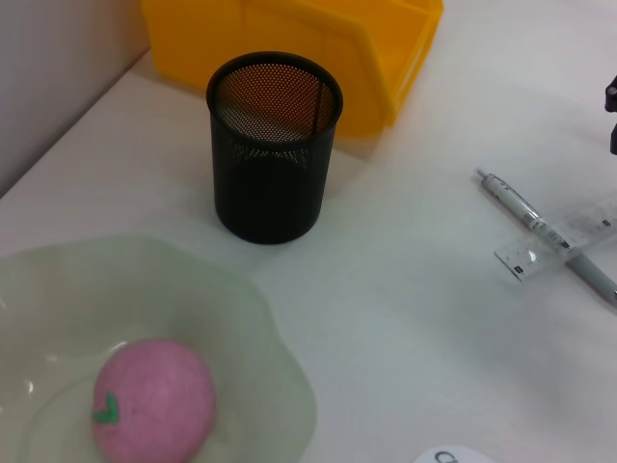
Point to a pen holder.
Answer:
(275, 146)
Please tell me the depth of the spot at (51, 434) as seen from the camera. Roughly is fine.
Answer:
Approximately 33 cm.
